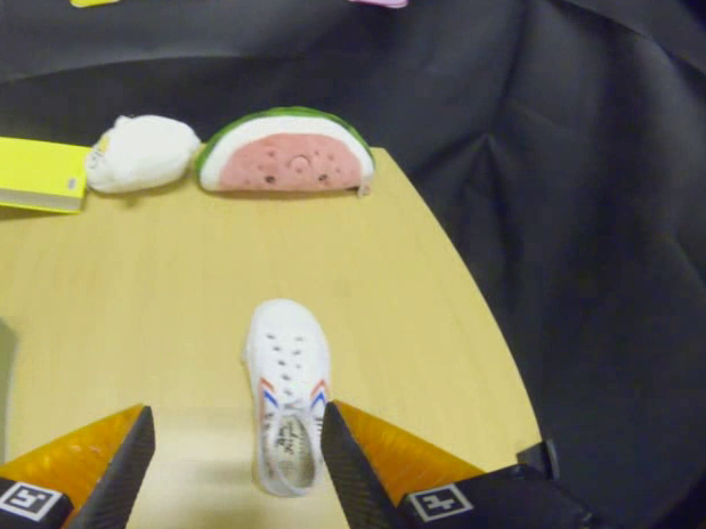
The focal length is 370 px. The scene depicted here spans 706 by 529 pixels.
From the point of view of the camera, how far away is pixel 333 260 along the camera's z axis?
47.2 cm

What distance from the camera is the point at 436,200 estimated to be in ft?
3.28

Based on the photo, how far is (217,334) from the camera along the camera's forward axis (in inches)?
14.14

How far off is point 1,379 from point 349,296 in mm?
414

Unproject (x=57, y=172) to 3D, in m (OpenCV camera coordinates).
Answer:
(-0.460, -0.176, 0.431)

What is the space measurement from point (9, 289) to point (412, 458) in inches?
20.27

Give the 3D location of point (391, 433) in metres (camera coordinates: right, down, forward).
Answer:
(0.019, 0.070, 0.122)

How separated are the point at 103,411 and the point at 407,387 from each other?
303mm

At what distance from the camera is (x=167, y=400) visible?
0.29 m

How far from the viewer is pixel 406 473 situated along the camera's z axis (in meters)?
0.09

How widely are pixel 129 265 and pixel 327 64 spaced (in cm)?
58.4

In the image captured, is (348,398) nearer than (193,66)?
Yes

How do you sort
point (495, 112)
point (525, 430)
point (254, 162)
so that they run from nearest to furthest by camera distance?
point (525, 430), point (254, 162), point (495, 112)

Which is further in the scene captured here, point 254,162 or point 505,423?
point 254,162

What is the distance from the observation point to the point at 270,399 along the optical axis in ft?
0.95

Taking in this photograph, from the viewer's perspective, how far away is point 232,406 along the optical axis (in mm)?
305

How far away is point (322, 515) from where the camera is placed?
24.0 cm

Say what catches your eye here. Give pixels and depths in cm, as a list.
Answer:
- yellow book [16, 173]: 37.5 cm
- watermelon-slice toy [287, 153]: 48.7 cm
- white shoe [287, 390]: 29.6 cm
- wooden table [143, 298]: 37.2 cm
